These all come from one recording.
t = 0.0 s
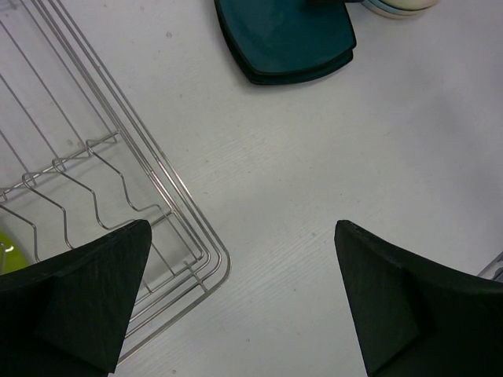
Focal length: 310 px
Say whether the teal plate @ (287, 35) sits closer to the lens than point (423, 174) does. Yes.
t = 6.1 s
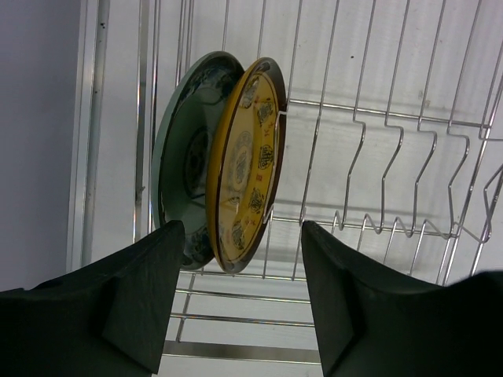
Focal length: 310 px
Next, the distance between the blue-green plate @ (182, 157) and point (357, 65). 197 mm.
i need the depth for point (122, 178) 299 mm.
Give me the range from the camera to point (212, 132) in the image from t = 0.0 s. 396 mm.
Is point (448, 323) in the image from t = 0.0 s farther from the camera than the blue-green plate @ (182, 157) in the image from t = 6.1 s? No.
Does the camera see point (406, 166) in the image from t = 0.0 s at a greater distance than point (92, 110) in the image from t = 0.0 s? Yes.
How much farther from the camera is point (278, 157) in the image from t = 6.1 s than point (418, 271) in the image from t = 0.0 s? 193 mm.
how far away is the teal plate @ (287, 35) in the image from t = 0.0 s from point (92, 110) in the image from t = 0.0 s 265 mm.
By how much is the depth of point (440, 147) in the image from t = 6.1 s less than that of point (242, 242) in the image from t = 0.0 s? 85 mm.
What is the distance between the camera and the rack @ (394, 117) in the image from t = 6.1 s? 297 mm.
